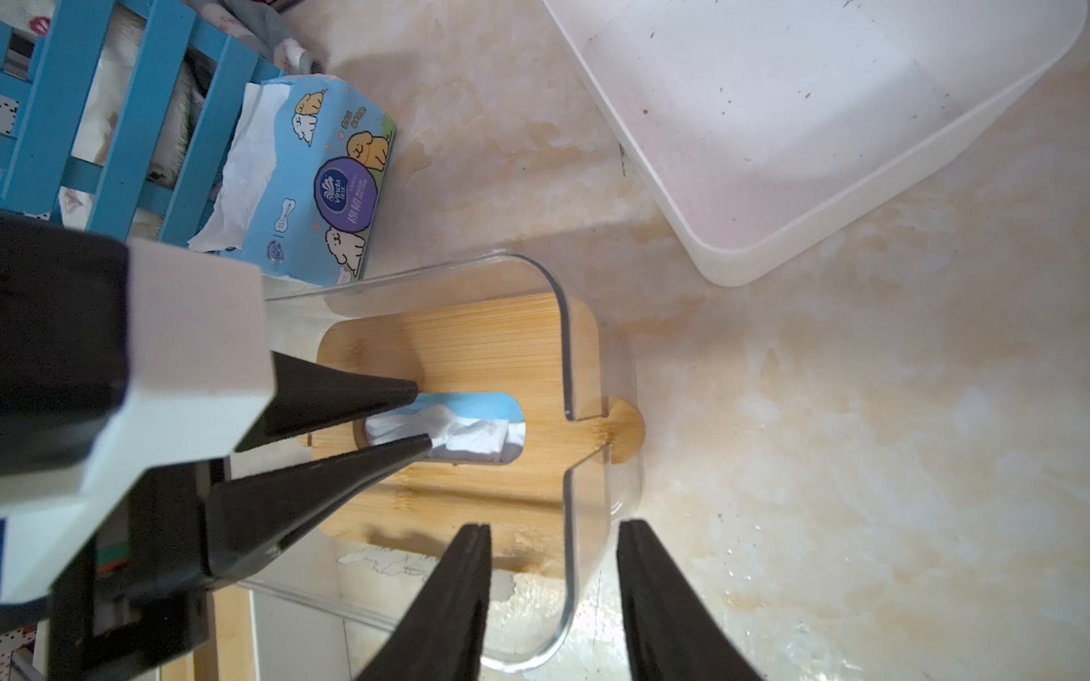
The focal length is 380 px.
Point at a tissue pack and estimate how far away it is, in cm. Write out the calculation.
Location: (308, 230)
Endpoints: (287, 277), (337, 78)
Span in pixels = √((337 − 287)² + (277 − 78)²) = 205 px
Physical span ≈ 13.4 cm
Distance = focal length × physical span ÷ span in pixels = 380 × 13.4 ÷ 205 = 24.8 cm
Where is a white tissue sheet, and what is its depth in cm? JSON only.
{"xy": [251, 157], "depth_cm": 28.8}
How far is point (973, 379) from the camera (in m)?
0.154
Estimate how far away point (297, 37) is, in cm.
38.9
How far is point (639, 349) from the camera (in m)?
0.212
